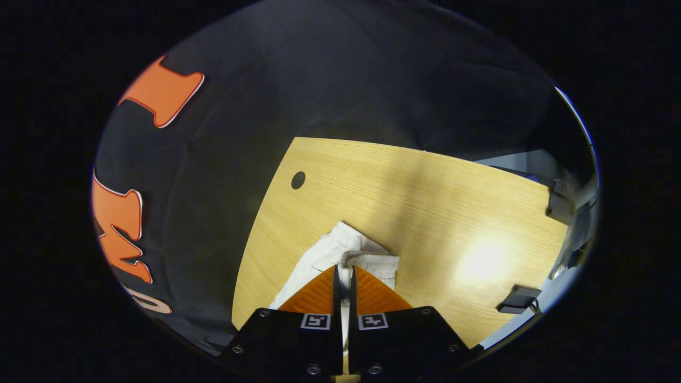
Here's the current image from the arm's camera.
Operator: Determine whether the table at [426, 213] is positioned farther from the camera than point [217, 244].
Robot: no
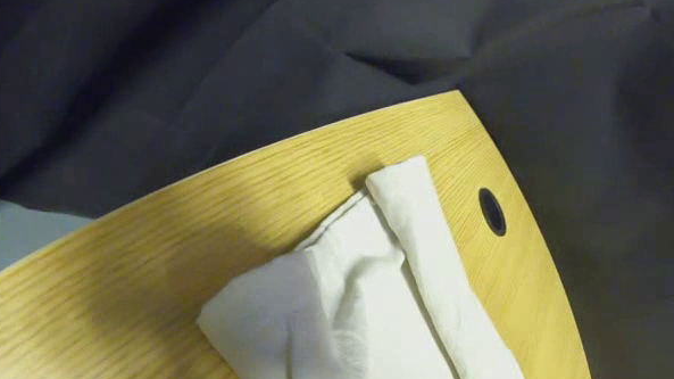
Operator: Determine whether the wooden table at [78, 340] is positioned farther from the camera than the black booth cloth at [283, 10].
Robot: no
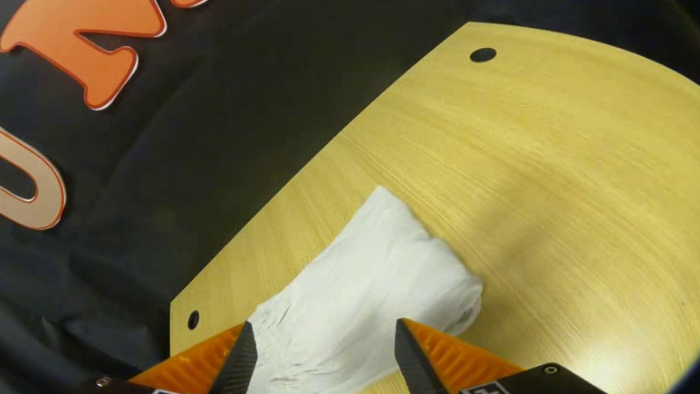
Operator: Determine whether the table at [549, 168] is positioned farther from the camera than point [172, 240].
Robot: no
